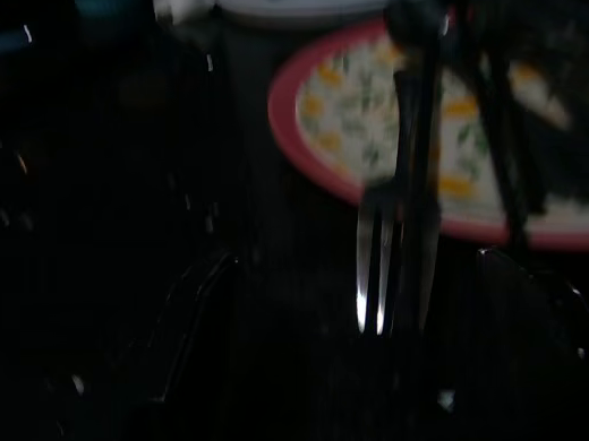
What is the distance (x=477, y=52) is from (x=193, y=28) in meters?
0.25

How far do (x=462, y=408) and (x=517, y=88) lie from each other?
160 mm

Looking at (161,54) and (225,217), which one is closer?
(225,217)

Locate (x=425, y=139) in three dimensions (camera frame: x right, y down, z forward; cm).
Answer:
(5.3, -3.3, 18.2)

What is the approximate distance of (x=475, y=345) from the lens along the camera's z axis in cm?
11.2

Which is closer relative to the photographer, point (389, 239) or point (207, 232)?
point (389, 239)

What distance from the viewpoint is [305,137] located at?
19.5cm

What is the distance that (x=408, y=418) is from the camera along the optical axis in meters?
0.10

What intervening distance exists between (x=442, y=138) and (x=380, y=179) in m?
0.04

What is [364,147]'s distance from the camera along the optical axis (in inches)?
7.48

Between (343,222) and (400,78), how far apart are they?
100mm

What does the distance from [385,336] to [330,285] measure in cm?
2.6

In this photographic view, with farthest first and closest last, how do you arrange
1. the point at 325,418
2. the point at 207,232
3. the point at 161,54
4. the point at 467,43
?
the point at 161,54 > the point at 467,43 > the point at 207,232 > the point at 325,418

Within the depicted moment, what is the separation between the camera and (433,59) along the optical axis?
226 millimetres

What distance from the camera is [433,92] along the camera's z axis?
0.21 meters

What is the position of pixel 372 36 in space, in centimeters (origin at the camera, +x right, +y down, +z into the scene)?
(4.6, -11.0, 26.7)

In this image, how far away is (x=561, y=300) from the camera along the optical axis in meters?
0.08

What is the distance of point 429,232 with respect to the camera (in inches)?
5.05

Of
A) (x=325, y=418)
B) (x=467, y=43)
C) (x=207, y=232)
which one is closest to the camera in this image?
(x=325, y=418)

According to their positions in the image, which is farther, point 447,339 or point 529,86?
point 529,86

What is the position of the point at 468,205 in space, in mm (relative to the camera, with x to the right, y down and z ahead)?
(56, -5, 144)

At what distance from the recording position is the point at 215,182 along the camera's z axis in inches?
7.77

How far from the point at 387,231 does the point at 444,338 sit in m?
0.03
